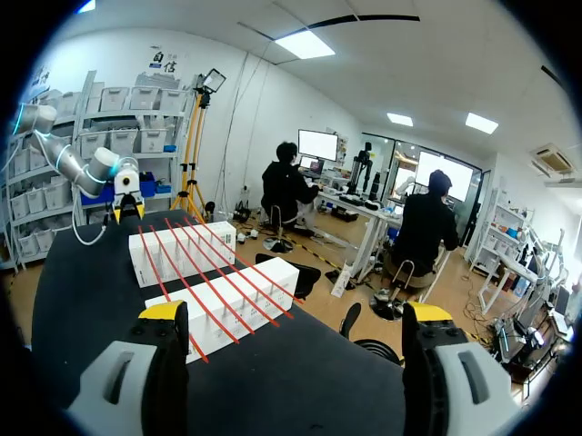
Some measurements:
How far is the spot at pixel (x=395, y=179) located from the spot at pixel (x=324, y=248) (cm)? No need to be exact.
422cm
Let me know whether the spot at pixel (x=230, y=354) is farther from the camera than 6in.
yes
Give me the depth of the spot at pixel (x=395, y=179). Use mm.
5261mm
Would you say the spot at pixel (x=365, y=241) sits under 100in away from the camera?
yes
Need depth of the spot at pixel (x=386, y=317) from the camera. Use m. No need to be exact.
1.38m
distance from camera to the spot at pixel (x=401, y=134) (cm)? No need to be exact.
473cm
